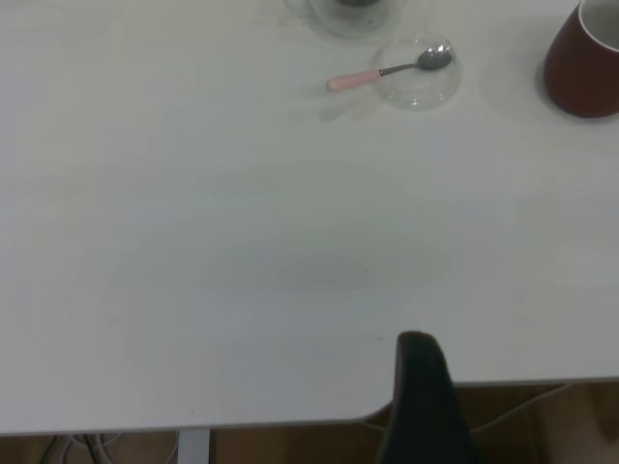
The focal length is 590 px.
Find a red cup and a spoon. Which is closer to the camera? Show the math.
Red cup: pixel (581, 67), depth ≈ 52.0 cm
Spoon: pixel (432, 60), depth ≈ 59.8 cm
Depths: 52.0 < 59.8
Closer: red cup
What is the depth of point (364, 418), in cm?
45.8
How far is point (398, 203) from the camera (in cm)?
53.3
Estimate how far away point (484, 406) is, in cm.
132.9
